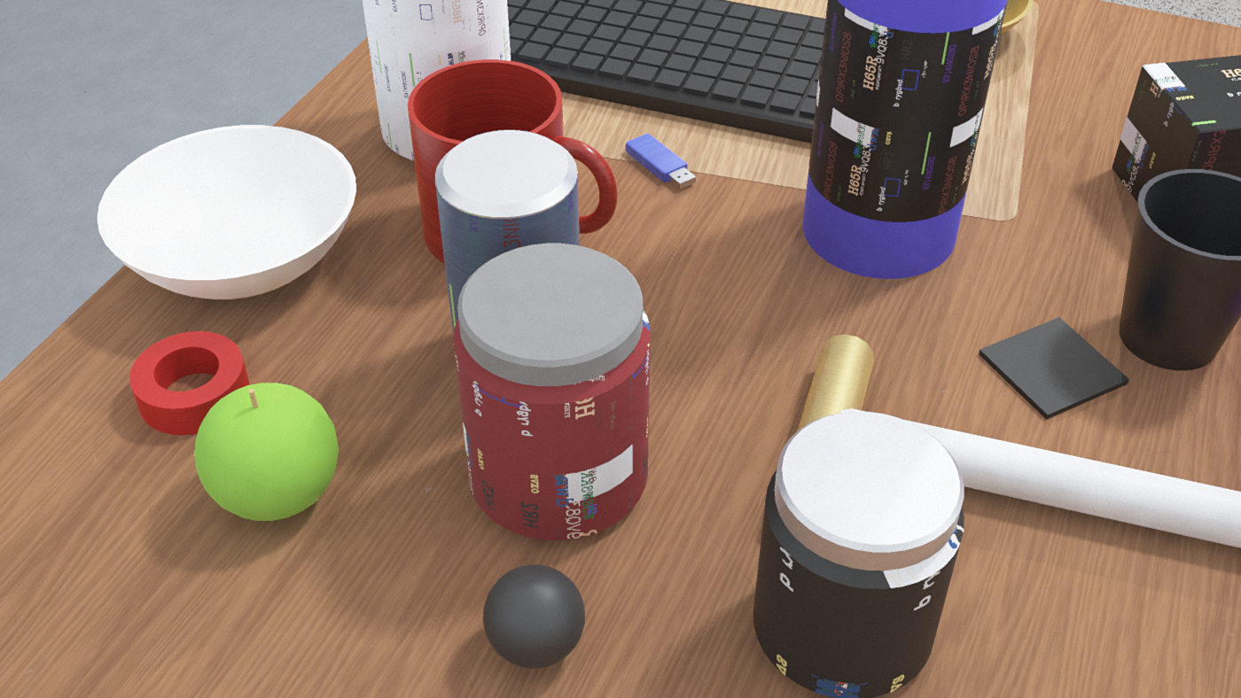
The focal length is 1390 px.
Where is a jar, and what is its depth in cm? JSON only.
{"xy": [857, 554], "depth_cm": 51.0}
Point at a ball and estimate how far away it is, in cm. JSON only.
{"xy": [534, 616], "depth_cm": 56.0}
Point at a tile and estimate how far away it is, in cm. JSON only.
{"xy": [1053, 368], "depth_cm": 71.3}
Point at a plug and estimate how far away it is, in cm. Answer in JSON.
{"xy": [659, 160], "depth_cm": 83.7}
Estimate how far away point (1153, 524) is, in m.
0.630
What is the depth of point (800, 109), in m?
0.865
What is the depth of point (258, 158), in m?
0.808
